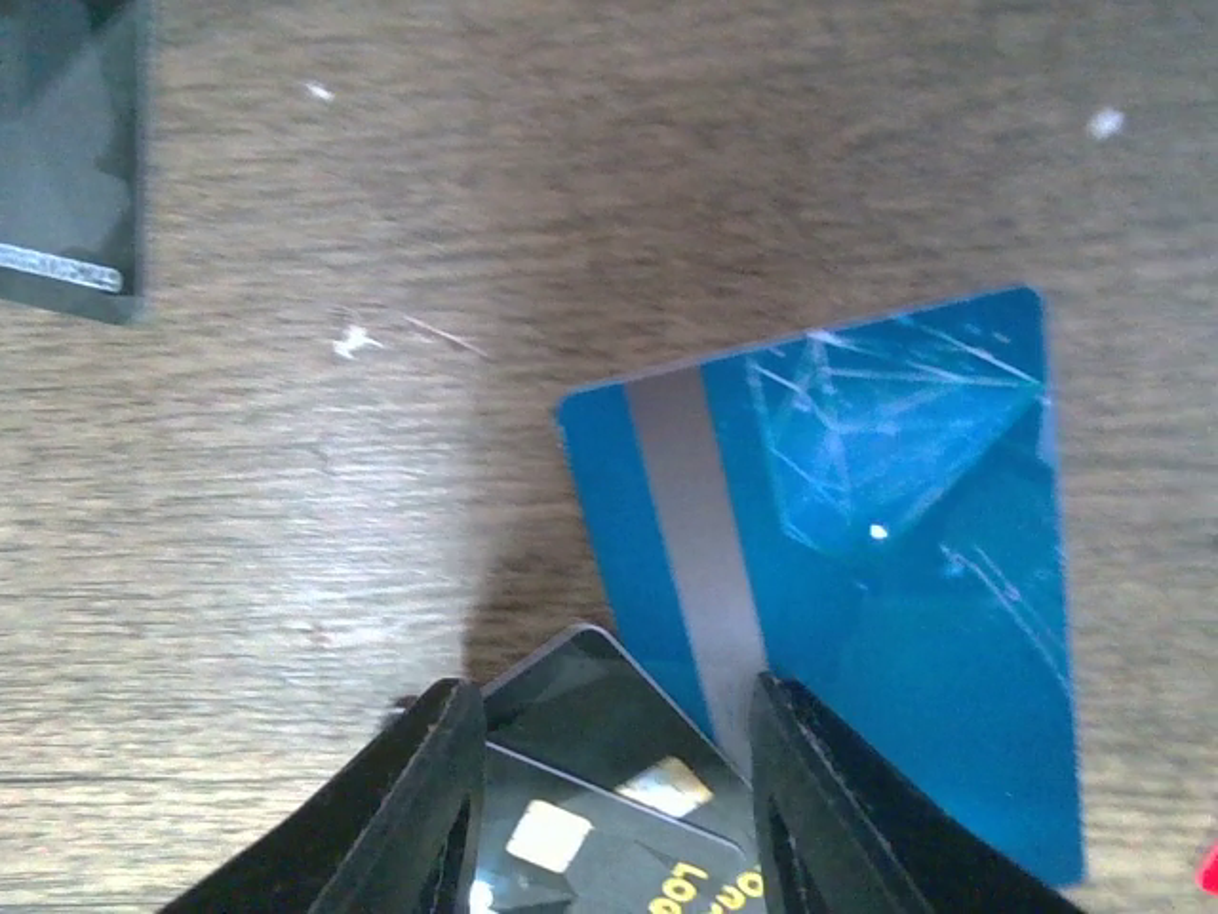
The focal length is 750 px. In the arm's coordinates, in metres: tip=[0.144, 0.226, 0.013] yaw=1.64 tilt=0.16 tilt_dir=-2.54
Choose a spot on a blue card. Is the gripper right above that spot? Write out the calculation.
Blue card: at (823, 505)
Going straight down, the gripper lands at: (618, 716)
Gap right in the picture ≈ 0.023 m
Gap up in the picture ≈ 0.030 m
Picture right, in the arm's axes = (cos(yaw), sin(yaw)) = (cos(1.64), sin(1.64)) = (-0.069, 0.998)
Picture up, in the arm's axes = (-sin(yaw), cos(yaw)) = (-0.998, -0.069)
Move = gap right · picture right + gap up · picture up = 0.023 · (-0.069, 0.998) + 0.030 · (-0.998, -0.069) = (-0.032, 0.021) m
Target = tip + move = (0.144, 0.226) + (-0.032, 0.021) = (0.112, 0.247) m
Distance to move = √((-0.032)² + 0.021²) = 0.038 m
Lined up (within 0.02 m)? 0.038 ≥ 0.02, so no
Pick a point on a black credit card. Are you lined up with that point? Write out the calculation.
Black credit card: at (564, 846)
Going straight down, the gripper lands at: (618, 716)
Gap right in the picture ≈ -0.008 m
Gap up in the picture ≈ -0.022 m
Picture right, in the arm's axes = (cos(yaw), sin(yaw)) = (cos(1.64), sin(1.64)) = (-0.069, 0.998)
Picture up, in the arm's axes = (-sin(yaw), cos(yaw)) = (-0.998, -0.069)
Move = gap right · picture right + gap up · picture up = -0.008 · (-0.069, 0.998) + (-0.022) · (-0.998, -0.069) = (0.023, -0.006) m
Target = tip + move = (0.144, 0.226) + (0.023, -0.006) = (0.167, 0.220) m
Distance to move = √(0.023² + (-0.006)²) = 0.024 m
Lined up (within 0.02 m)? 0.024 ≥ 0.02, so no
